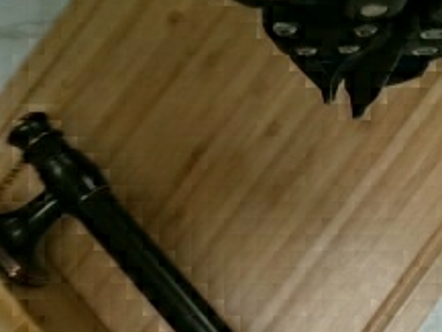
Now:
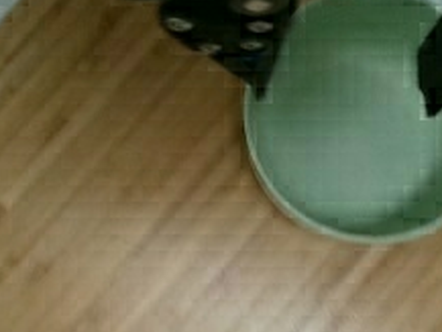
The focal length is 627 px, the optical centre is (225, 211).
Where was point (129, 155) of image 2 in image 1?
out of view
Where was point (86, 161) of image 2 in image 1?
out of view
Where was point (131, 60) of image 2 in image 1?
out of view
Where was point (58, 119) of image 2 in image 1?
out of view
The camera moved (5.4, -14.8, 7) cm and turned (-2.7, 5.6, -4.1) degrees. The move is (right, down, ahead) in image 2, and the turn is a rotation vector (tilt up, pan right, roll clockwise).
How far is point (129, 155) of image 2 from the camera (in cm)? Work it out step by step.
Match in image 1: out of view, so can't triangulate
Depth ≈ 32.7 cm
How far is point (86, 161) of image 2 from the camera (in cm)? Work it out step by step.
Match in image 1: out of view, so can't triangulate
Depth ≈ 32.6 cm
